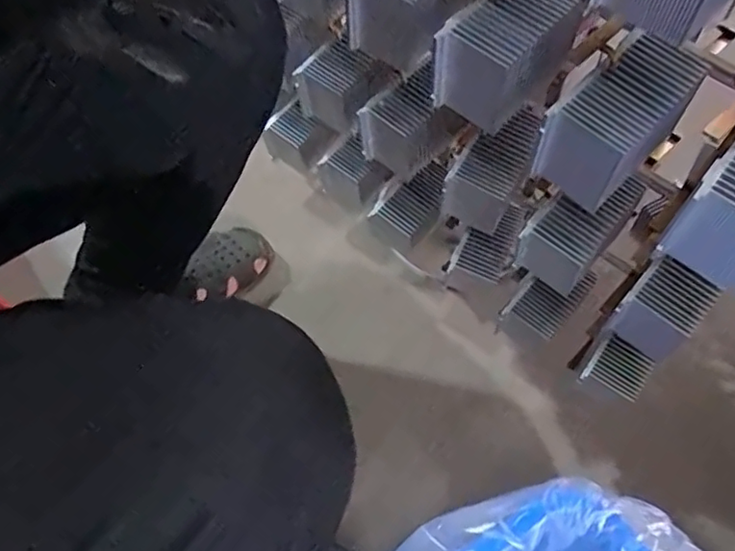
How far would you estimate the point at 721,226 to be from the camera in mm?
318

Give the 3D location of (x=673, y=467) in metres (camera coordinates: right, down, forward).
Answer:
(0.359, 0.225, 0.683)

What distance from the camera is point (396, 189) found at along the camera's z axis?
66.0 centimetres

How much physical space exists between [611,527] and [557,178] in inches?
9.22

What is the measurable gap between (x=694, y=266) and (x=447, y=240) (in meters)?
0.483

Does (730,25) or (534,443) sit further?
(534,443)

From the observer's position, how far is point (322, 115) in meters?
0.627

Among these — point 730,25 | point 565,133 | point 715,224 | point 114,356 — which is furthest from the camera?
point 730,25

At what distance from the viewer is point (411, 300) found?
2.586 ft

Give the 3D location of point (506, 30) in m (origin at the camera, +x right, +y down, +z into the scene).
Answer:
(0.091, -0.161, 0.388)

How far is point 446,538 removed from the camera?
41.1 centimetres

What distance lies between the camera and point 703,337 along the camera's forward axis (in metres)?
0.727

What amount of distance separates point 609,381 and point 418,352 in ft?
0.813

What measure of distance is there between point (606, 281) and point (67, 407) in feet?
2.265

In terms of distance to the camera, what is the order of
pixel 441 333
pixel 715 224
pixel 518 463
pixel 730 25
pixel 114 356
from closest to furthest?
pixel 114 356 < pixel 715 224 < pixel 730 25 < pixel 518 463 < pixel 441 333

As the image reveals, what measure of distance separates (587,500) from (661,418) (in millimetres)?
381

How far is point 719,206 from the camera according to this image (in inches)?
12.21

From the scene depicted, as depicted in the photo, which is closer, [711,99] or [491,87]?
[491,87]

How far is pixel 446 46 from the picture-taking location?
386 millimetres

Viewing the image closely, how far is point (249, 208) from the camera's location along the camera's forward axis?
86.2cm

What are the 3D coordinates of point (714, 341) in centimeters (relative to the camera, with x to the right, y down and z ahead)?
(43.3, 8.3, 72.4)

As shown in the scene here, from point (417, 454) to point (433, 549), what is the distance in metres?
0.238

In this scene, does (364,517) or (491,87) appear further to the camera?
(364,517)
